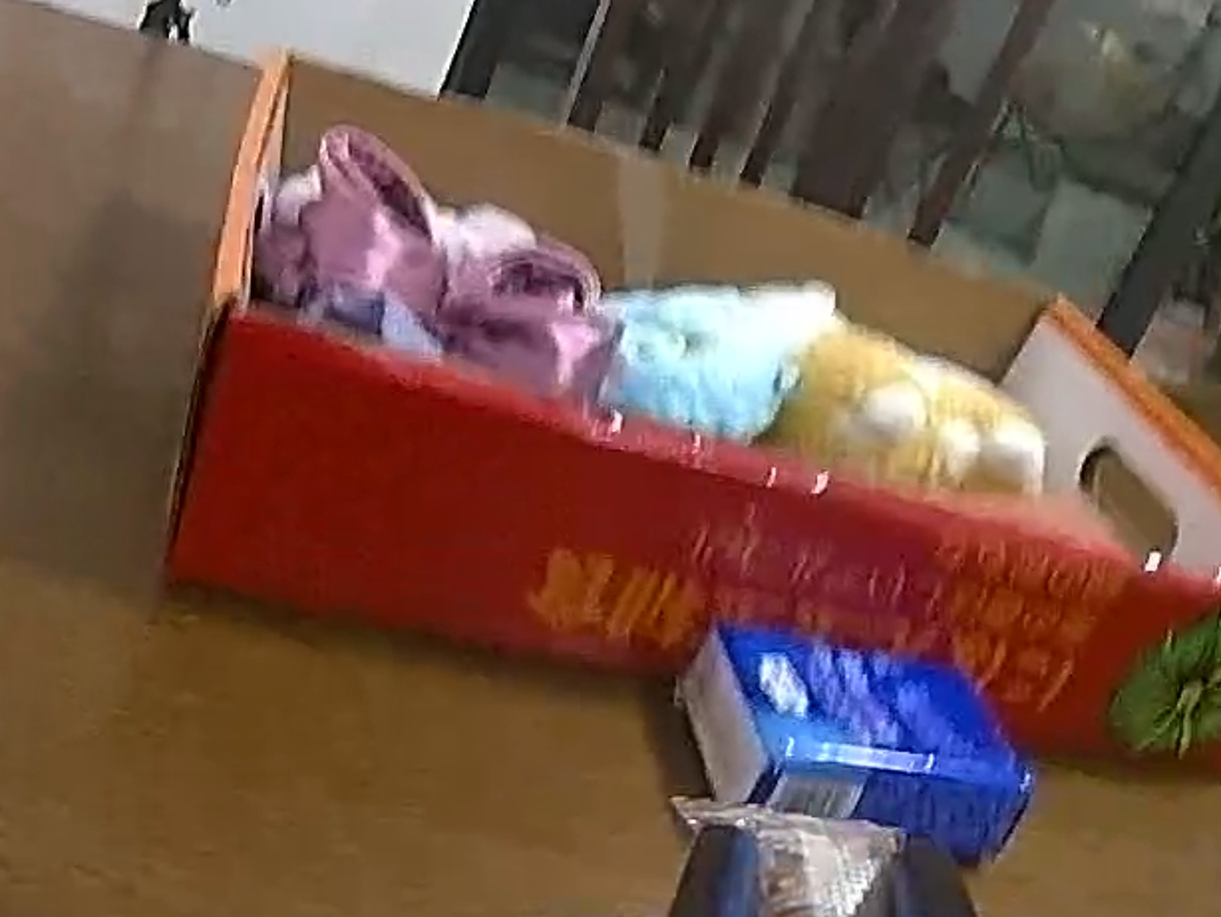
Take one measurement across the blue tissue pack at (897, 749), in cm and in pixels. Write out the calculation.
Actual span ≈ 8.7 cm
Opposite edges: (685, 695), (1033, 784)
Span in pixels = √((1033 − 685)² + (784 − 695)²) = 359 px
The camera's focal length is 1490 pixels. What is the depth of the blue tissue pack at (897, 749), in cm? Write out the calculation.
Distance from the camera = focal length × actual span ÷ span in pixels = 1490 × 8.7 ÷ 359 = 36.1 cm
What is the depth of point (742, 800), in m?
0.326
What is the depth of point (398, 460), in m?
0.317
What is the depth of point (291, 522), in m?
0.318
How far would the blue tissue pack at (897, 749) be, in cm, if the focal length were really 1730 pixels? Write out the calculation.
Distance from the camera = focal length × actual span ÷ span in pixels = 1730 × 8.7 ÷ 359 = 41.9 cm
